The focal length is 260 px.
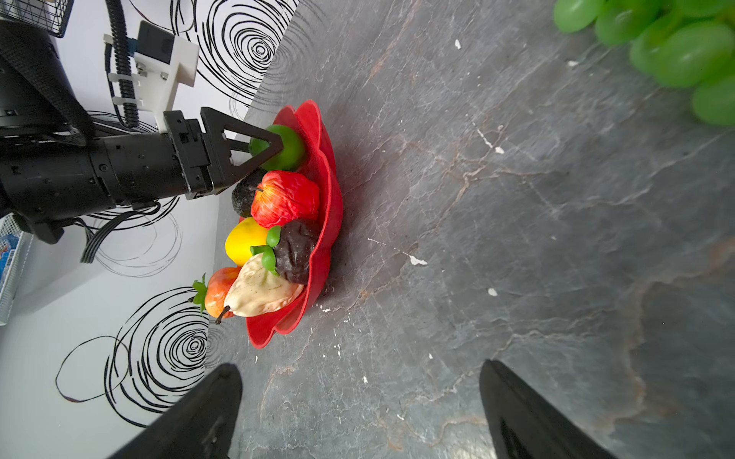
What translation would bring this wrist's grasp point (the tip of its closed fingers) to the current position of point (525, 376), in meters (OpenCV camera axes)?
(0.083, 0.018, 0.032)

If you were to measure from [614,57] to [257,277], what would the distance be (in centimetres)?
28.9

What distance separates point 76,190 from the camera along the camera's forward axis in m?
0.200

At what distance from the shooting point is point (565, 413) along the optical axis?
11.3cm

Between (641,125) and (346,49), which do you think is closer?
(641,125)

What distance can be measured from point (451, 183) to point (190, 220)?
0.863 metres

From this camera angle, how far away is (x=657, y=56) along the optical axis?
3.79 inches

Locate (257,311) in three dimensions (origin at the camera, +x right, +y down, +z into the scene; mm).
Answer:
(-105, 82, 267)

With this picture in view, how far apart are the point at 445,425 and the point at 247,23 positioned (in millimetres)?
722

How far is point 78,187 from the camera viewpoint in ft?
0.656

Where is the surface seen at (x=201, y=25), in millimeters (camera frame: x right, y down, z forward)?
(-340, -408, 554)

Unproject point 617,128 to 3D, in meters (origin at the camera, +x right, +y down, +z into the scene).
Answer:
(0.114, -0.041, 0.114)

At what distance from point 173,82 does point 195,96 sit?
57.8cm

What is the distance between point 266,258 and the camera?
23.8cm

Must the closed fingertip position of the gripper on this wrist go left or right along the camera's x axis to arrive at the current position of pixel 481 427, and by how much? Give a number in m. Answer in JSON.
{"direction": "right", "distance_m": 0.067}

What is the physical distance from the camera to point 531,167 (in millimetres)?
138

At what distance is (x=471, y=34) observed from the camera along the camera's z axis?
17.9 cm

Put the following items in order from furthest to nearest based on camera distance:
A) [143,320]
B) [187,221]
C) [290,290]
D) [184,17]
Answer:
[187,221] → [143,320] → [184,17] → [290,290]

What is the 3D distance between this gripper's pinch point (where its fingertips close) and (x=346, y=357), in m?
0.151

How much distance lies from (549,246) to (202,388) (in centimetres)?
15.5

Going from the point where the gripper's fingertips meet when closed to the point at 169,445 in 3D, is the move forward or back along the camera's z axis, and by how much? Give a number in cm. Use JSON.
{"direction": "back", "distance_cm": 3.4}

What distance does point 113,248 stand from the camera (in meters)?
0.671

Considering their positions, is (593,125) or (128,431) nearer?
(593,125)

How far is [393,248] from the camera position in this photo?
0.207m

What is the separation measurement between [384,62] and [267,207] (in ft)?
0.582

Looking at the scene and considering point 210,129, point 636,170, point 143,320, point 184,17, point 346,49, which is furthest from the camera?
point 143,320

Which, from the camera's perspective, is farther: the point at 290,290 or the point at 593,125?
the point at 290,290
